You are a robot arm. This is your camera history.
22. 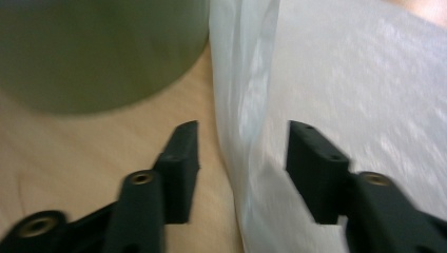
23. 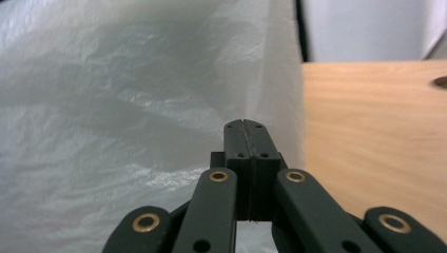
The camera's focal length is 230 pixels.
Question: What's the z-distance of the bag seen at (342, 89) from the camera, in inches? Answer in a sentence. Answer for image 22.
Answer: The distance between the lens and the bag seen at (342, 89) is 5.9 inches.

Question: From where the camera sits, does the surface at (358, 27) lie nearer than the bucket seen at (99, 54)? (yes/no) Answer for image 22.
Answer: no

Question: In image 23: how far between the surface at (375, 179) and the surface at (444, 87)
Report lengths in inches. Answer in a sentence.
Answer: The surface at (375, 179) and the surface at (444, 87) are 8.3 inches apart.

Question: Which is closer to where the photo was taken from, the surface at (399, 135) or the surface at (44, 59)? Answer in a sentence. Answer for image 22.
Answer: Of the surface at (399, 135) and the surface at (44, 59), the one in front from the camera's view is the surface at (44, 59).

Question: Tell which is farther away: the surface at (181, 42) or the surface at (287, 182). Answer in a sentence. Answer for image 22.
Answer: Comparing the surface at (181, 42) with the surface at (287, 182), the object at greater depth is the surface at (181, 42).

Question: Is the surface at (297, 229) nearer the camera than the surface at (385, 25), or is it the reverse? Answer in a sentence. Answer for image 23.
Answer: Weighing the surface at (297, 229) against the surface at (385, 25) for camera distance, the nearer is the surface at (297, 229).

